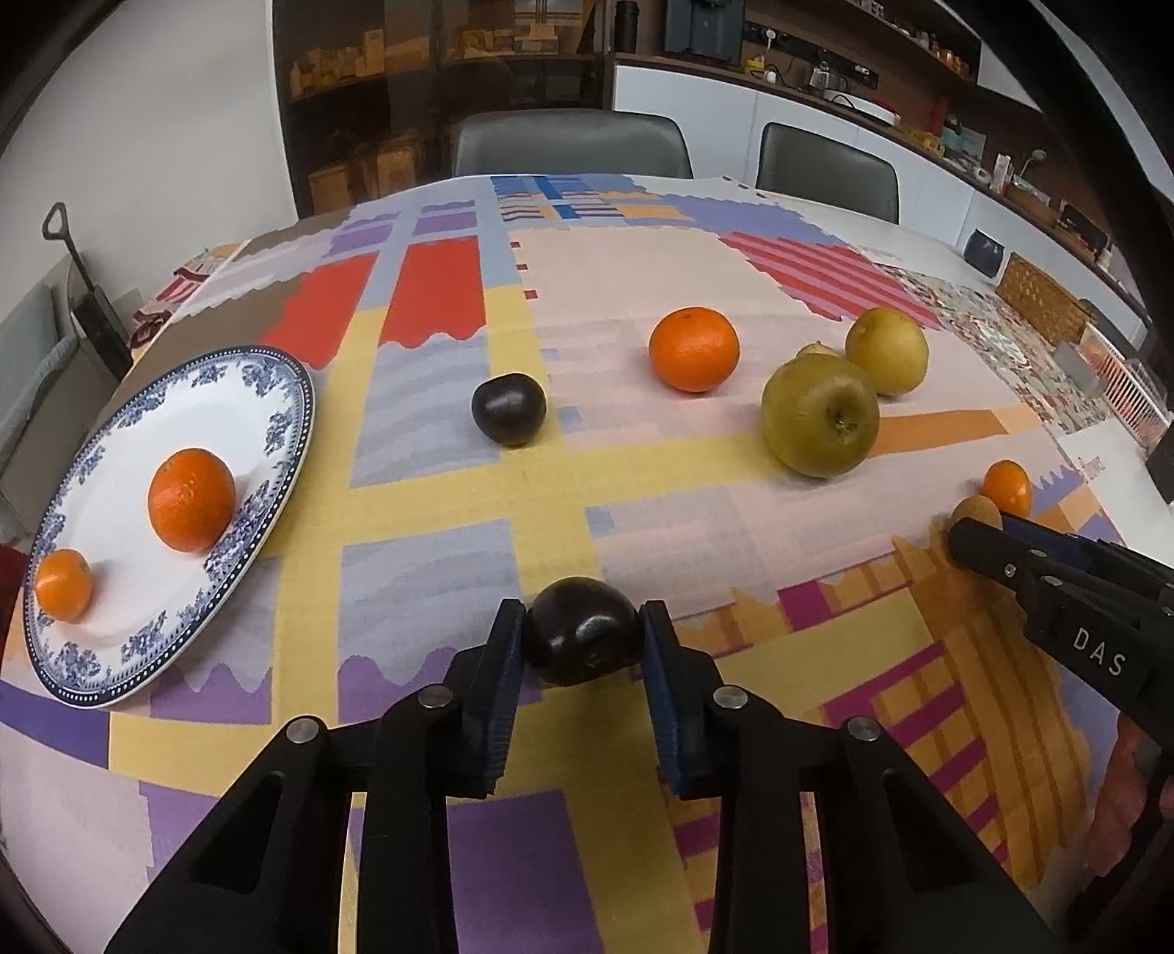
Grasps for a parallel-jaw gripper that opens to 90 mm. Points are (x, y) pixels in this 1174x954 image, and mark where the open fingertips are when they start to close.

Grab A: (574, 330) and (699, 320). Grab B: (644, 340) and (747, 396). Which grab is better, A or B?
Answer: B

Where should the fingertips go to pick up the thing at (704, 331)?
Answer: [[624, 354], [753, 386]]

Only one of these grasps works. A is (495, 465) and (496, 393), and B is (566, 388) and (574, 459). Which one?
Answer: A

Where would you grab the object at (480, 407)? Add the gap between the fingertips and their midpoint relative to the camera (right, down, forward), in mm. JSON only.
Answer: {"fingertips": [[426, 443], [587, 398]], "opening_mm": 67, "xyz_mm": [-29, -31, 174]}

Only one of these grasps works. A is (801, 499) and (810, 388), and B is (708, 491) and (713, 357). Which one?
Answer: A

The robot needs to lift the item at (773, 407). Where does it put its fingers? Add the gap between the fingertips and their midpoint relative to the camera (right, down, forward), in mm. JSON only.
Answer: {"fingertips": [[719, 397], [896, 465]], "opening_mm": 82, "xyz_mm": [92, -27, 162]}

